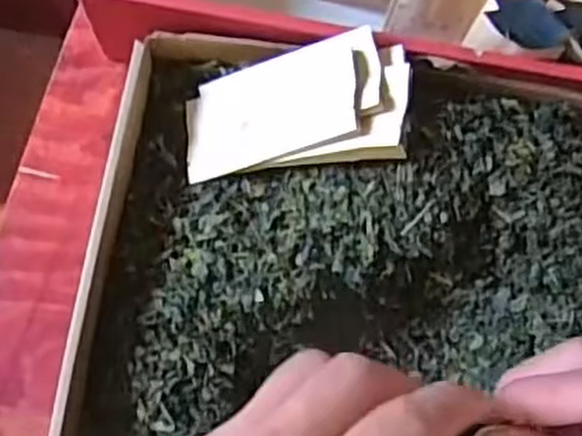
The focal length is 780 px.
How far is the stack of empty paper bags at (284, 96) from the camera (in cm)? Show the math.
Edge pixels: (186, 118), (409, 89)
True size ≈ 12.4 cm
Size in the image = √((409 − 186)² + (118 − 89)²) = 225 px
Distance from the camera = focal length × true size ÷ size in the image = 780 × 12.4 ÷ 225 = 43.0 cm
